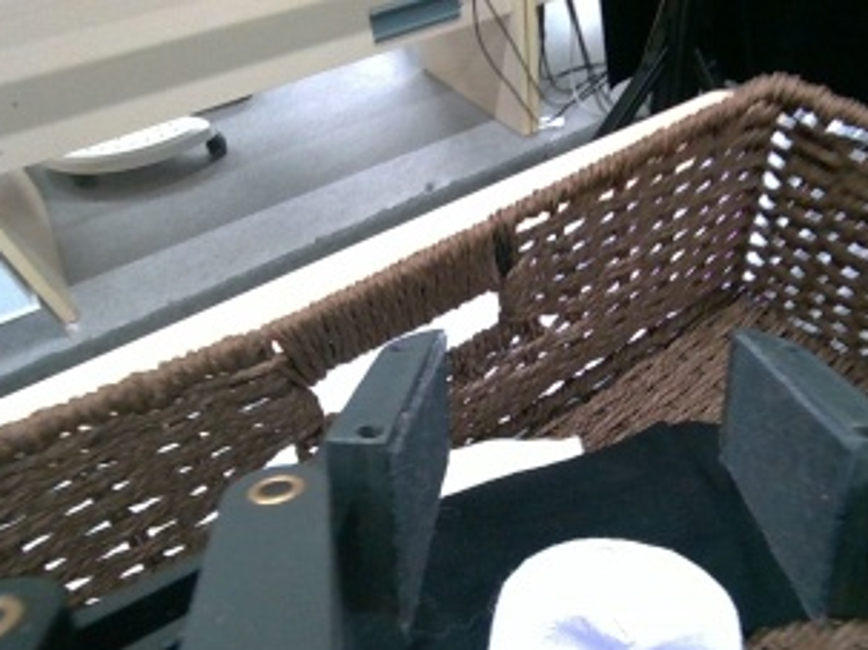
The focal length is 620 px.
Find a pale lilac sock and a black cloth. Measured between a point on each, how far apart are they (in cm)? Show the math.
Pale lilac sock: pixel (617, 619), depth ≈ 19.1 cm
Black cloth: pixel (631, 488), depth ≈ 23.2 cm
Offset across the image ≈ 3.4 cm
Depth offset = 23.2 - 19.1 = 4.1 cm
Straight-line distance = √(offset across the image² + depth offset²) = √(3.4² + 4.1²) = 5.3 cm
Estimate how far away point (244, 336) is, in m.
0.189
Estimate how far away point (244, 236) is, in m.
1.497
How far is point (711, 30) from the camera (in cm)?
140.2
